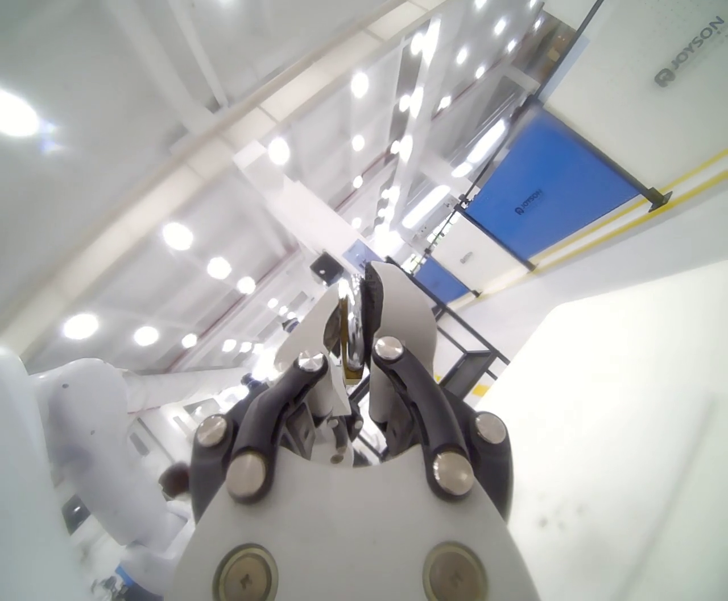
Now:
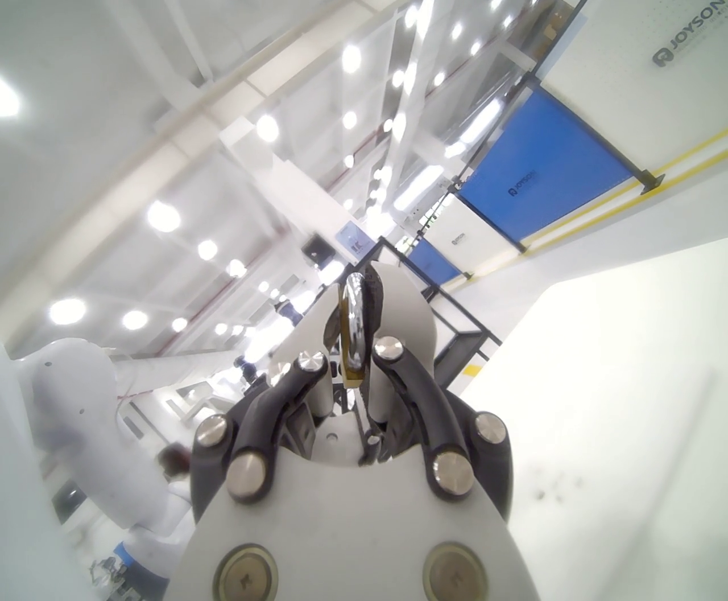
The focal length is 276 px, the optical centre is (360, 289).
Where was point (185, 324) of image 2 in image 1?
[195, 340]
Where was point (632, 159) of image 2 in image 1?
[638, 177]
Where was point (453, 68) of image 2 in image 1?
[458, 91]
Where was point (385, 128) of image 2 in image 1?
[393, 150]
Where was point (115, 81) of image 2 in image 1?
[135, 107]
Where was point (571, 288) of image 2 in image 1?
[576, 308]
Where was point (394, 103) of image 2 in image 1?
[401, 126]
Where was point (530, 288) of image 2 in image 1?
[540, 306]
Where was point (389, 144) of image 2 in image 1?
[396, 165]
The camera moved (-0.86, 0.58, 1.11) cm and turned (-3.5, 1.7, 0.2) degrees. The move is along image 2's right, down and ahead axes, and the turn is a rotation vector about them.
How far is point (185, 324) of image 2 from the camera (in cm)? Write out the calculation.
In image 1: (195, 340)
Lens distortion: small
Without the rotation = (195, 340) rotated by (3.5, -1.7, -0.2) degrees = (185, 324)
Parallax in x = 185 - 185 = 0 px, too small to triangulate
Depth by eye ≈ 480.6 cm
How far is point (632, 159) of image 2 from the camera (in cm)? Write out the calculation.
In image 1: (638, 177)
Lens distortion: too large to triangulate
Depth by eye ≈ 177.0 cm
